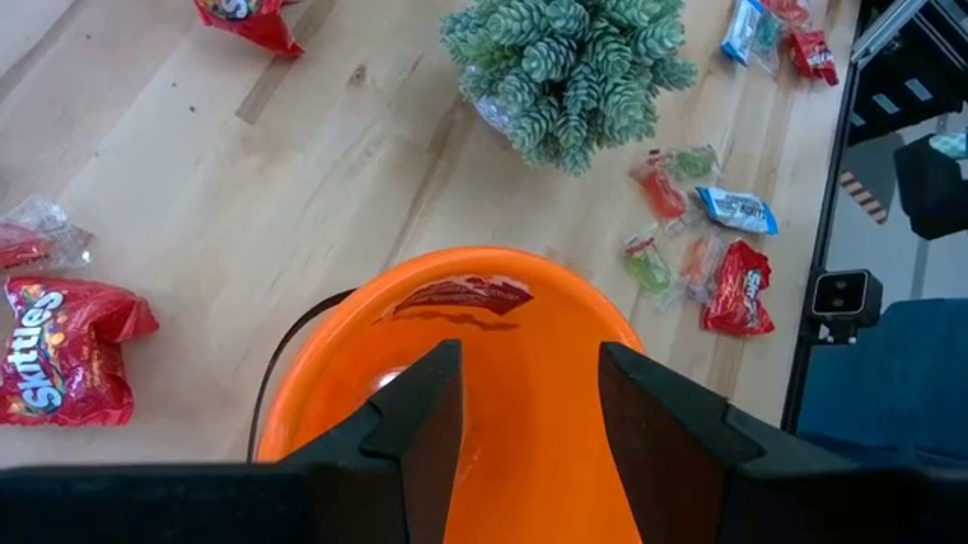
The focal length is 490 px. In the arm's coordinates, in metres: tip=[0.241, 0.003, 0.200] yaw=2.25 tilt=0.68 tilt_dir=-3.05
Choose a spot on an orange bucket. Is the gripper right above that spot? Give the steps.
Orange bucket: pixel (492, 296)
Where the gripper would land: (370, 371)
Offset right in the picture ~ 0.038 m
Offset up in the picture ~ 0.033 m
Picture right, in the arm's axes = (cos(yaw), sin(yaw)) = (cos(2.25), sin(2.25)) = (-0.628, 0.778)
Picture up, in the arm's axes = (-sin(yaw), cos(yaw)) = (-0.778, -0.628)
Move = offset right * picture right + offset up * picture up = 0.038 * (-0.628, 0.778) + 0.033 * (-0.778, -0.628) = (-0.050, 0.009) m
Target = tip + move = (0.241, 0.003) + (-0.050, 0.009) = (0.191, 0.012) m
Distance to move = sqrt((-0.050)**2 + 0.009**2) = 0.051 m
Lined up (within 0.02 m)? 0.051 >= 0.02, so no
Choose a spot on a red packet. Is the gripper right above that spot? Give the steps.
Red packet: pixel (65, 387)
Where the gripper would land: (370, 371)
Offset right in the picture ~ -0.140 m
Offset up in the picture ~ -0.008 m
Picture right, in the arm's axes = (cos(yaw), sin(yaw)) = (cos(2.25), sin(2.25)) = (-0.628, 0.778)
Picture up, in the arm's axes = (-sin(yaw), cos(yaw)) = (-0.778, -0.628)
Move = offset right * picture right + offset up * picture up = -0.140 * (-0.628, 0.778) + (-0.008) * (-0.778, -0.628) = (0.094, -0.104) m
Target = tip + move = (0.241, 0.003) + (0.094, -0.104) = (0.335, -0.101) m
Distance to move = sqrt(0.094**2 + (-0.104)**2) = 0.140 m
Lined up (within 0.02 m)? 0.140 >= 0.02, so no
